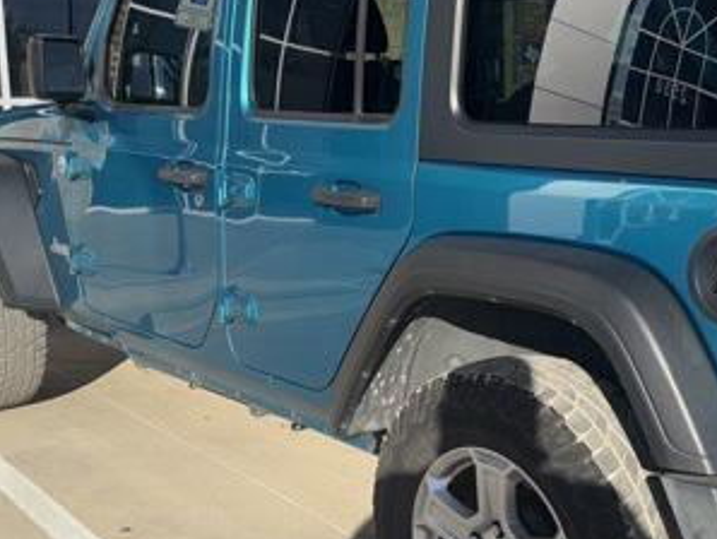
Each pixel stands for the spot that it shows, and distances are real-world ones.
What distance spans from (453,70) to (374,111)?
1.01 feet

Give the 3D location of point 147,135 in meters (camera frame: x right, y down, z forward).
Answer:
(-0.68, -0.43, 3.81)

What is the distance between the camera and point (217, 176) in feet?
11.2

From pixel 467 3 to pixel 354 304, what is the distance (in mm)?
800

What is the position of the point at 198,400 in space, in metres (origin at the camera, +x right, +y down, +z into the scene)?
(-0.74, 0.62, 5.41)

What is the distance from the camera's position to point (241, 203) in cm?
331

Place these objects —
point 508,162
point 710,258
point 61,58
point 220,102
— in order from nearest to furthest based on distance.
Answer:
point 710,258, point 508,162, point 220,102, point 61,58

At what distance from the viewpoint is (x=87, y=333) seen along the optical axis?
4530 mm

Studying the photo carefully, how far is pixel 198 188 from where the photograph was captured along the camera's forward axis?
11.6 ft

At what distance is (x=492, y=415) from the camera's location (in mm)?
2385

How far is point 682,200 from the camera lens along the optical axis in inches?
82.6

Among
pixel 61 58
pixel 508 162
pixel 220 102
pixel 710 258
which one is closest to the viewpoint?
pixel 710 258

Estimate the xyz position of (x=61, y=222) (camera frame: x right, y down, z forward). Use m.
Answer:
(-1.12, -0.18, 4.49)

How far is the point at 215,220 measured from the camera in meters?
3.44

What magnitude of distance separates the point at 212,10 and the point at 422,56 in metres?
1.06

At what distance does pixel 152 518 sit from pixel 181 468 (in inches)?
19.7

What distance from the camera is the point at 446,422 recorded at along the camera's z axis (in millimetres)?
2523

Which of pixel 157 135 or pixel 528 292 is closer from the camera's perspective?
pixel 528 292

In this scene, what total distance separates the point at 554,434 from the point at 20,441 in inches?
124

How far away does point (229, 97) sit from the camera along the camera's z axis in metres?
3.39

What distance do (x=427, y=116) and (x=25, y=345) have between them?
2.85 meters

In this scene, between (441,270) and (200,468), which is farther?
(200,468)

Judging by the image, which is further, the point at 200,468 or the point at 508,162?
the point at 200,468
